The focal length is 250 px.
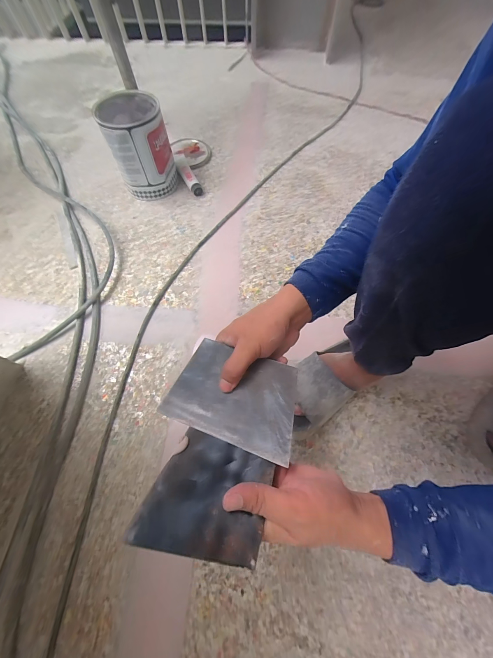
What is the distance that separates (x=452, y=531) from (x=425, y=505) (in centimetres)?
2.1

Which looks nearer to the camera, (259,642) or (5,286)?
(259,642)

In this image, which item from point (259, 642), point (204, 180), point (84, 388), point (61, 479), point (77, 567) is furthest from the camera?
point (204, 180)

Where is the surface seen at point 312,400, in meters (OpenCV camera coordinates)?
(0.125, 0.133, 0.476)

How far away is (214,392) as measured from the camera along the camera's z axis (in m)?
0.283

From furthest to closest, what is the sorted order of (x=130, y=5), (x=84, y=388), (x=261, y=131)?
1. (x=130, y=5)
2. (x=261, y=131)
3. (x=84, y=388)

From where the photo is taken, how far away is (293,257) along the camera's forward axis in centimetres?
69.2

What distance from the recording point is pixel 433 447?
19.47 inches

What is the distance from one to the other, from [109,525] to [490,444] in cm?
71.0

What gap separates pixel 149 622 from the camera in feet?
1.276

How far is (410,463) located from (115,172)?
112.4cm

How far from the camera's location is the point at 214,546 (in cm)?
18.8

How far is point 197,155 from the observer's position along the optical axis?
0.866m

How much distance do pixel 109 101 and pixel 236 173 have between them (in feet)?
1.251

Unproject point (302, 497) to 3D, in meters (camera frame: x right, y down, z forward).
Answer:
(0.045, 0.136, 0.204)

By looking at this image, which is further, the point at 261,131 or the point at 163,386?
the point at 261,131

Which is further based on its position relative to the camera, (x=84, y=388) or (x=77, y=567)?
(x=84, y=388)

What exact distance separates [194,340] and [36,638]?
531mm

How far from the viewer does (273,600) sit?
15.82 inches

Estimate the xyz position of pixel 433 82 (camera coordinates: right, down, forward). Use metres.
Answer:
(0.718, -0.945, 0.974)

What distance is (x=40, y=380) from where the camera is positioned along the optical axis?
55.7cm

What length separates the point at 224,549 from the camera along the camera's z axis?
18.8 centimetres

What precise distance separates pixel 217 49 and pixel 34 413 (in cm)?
171.3
